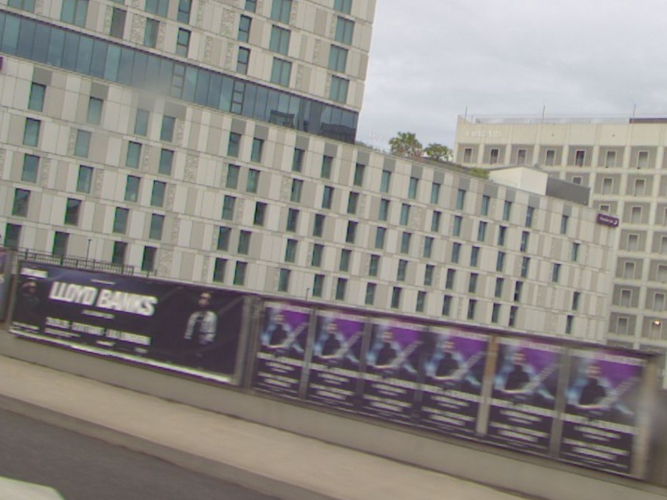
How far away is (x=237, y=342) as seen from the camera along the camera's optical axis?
7.87m

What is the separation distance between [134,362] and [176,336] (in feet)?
2.08

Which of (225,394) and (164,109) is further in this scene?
(164,109)

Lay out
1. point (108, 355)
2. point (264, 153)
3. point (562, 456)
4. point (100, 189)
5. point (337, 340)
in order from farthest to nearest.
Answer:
point (264, 153) > point (100, 189) > point (108, 355) > point (337, 340) > point (562, 456)

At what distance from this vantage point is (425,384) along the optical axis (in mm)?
6590

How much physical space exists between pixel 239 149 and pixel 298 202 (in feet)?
25.3

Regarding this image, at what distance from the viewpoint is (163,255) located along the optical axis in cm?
7361

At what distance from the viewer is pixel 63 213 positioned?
69.7m

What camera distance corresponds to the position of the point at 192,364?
26.8ft

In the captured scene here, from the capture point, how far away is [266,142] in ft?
256

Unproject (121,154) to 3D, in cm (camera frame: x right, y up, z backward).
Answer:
(-1857, 797, -7194)

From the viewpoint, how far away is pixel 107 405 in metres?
8.04

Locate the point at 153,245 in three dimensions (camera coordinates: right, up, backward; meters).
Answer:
(-16.17, 0.24, -73.24)

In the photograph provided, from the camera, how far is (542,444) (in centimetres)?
590

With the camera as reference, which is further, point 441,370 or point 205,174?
point 205,174

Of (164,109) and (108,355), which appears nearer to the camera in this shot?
(108,355)

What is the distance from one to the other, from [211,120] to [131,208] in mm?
10894

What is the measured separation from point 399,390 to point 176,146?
6975cm

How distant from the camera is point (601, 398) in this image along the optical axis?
577 centimetres

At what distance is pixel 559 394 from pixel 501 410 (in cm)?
50

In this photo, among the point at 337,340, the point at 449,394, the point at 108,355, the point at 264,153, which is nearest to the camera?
the point at 449,394

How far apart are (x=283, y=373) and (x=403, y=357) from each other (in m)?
1.31

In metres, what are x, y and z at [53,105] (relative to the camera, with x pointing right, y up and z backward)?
(-23.44, 11.56, -69.46)
